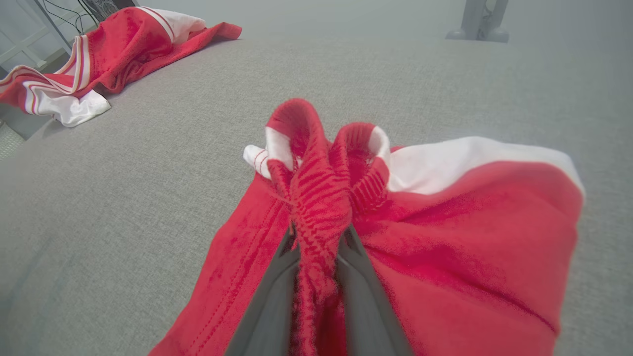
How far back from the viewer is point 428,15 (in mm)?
482

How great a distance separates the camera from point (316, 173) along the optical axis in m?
0.09

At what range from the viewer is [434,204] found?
10.6 cm

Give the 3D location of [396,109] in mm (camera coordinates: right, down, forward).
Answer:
(64, -53, 191)

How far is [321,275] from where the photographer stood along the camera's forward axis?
73 millimetres

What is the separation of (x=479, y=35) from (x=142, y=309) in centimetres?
65.9

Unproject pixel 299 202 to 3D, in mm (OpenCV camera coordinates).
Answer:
(-5, 9, 85)

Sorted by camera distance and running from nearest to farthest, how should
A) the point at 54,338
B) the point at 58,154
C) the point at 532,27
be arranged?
1. the point at 54,338
2. the point at 58,154
3. the point at 532,27

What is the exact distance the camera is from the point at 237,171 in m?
0.18

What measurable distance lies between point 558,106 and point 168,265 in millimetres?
285

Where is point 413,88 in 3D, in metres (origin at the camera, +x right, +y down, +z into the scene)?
(0.083, -0.074, 0.204)

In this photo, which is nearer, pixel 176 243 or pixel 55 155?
pixel 176 243

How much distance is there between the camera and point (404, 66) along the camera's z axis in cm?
23.1

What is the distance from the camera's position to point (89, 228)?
19.0 cm

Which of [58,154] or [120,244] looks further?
[58,154]

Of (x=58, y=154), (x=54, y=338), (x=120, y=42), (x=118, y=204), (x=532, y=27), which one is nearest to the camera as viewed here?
(x=54, y=338)

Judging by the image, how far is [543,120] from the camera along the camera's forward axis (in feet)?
0.52

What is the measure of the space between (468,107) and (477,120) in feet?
0.05

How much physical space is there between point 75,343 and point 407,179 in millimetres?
218

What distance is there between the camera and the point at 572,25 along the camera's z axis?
15.48 inches

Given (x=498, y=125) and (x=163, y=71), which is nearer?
(x=498, y=125)

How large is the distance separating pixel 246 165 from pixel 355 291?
0.14 m

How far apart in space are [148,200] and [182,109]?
0.378ft
